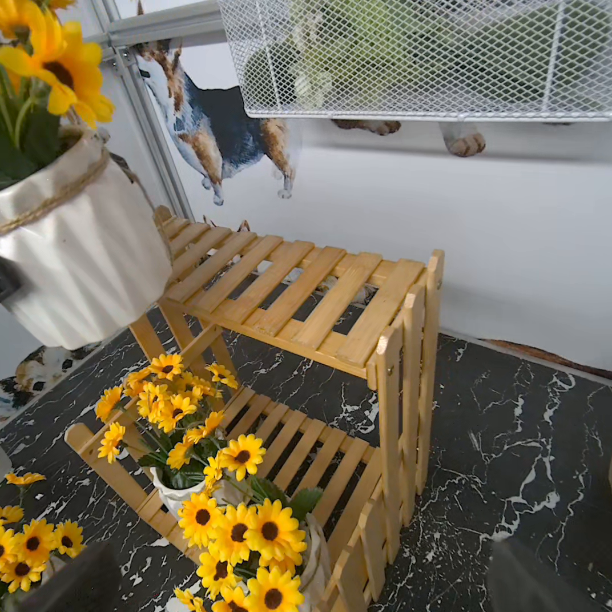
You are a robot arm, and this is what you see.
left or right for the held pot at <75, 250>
left
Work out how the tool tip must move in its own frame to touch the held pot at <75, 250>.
0.113 m left, 0.041 m up, 0.122 m forward
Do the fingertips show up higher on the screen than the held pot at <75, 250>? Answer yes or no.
no
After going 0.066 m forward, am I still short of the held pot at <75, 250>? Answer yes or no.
yes
